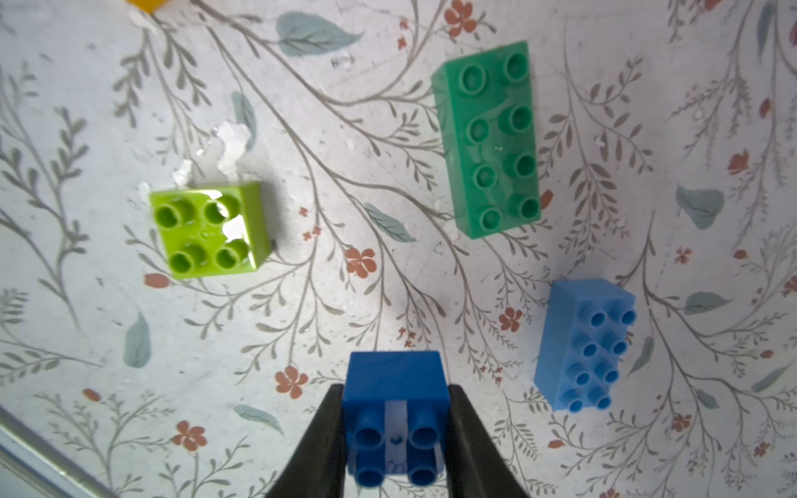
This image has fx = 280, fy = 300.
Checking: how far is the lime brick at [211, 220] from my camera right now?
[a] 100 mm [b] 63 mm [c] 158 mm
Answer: a
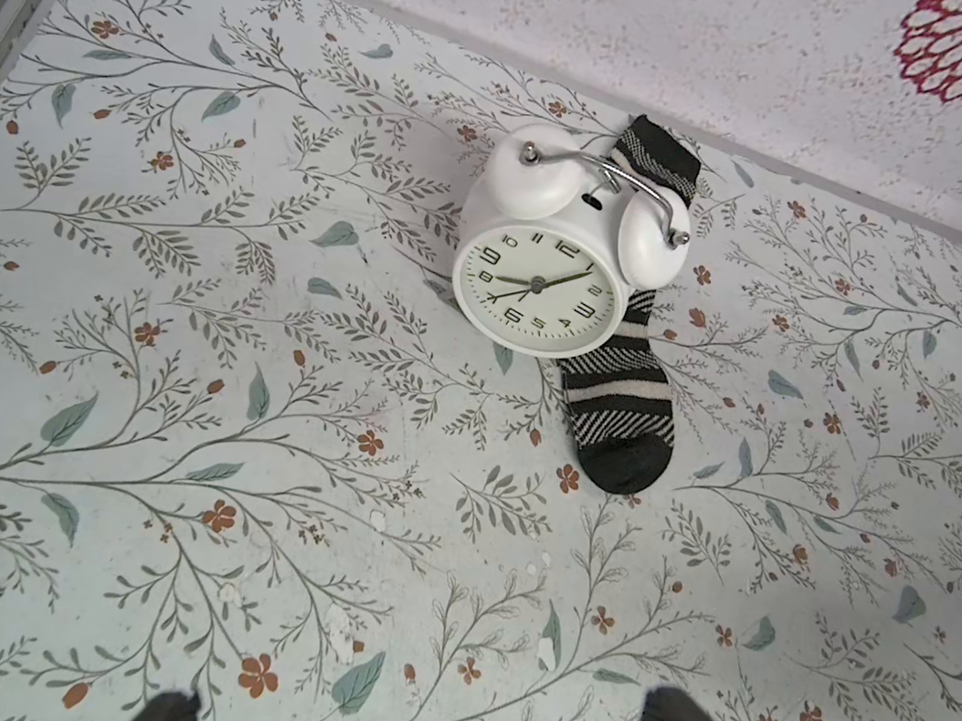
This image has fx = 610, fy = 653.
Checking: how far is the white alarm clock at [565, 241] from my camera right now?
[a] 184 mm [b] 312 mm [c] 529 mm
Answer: b
